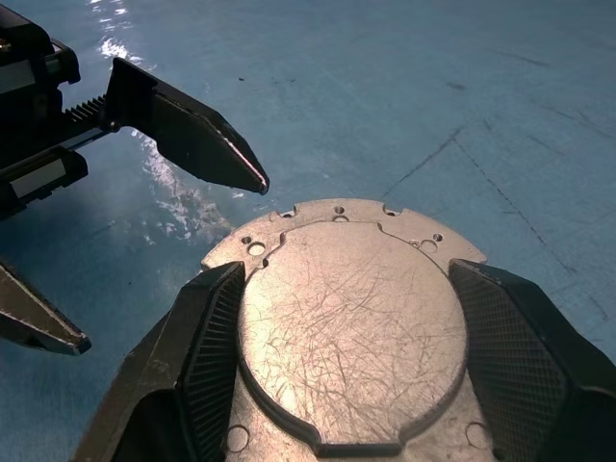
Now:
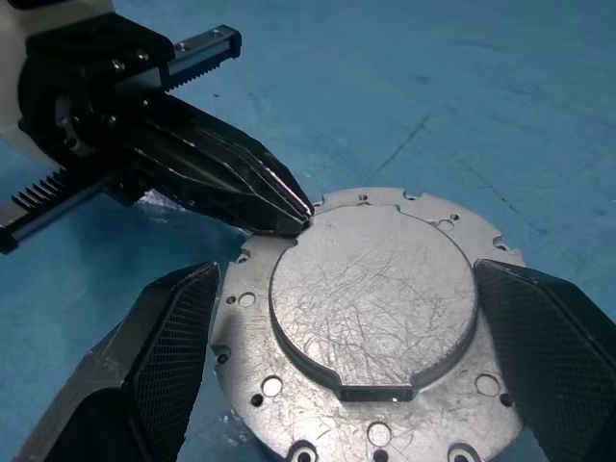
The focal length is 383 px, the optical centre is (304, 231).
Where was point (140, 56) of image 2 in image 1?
moved
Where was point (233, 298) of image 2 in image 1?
hidden
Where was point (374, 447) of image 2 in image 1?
out of view
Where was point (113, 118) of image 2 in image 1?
moved
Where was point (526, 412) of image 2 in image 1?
on the gripper
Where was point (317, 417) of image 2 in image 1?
out of view
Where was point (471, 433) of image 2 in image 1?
out of view
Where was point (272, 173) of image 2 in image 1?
moved
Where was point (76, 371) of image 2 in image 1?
on the gripper
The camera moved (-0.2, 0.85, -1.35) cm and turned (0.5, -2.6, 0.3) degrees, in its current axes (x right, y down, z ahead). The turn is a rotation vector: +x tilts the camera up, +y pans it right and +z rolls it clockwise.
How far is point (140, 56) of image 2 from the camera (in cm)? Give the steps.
In image 1: it moved, so can't triangulate
Depth by eye ≈ 12.0 cm
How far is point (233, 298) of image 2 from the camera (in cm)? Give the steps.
In image 1: hidden, so can't triangulate
Depth by eye ≈ 11.3 cm
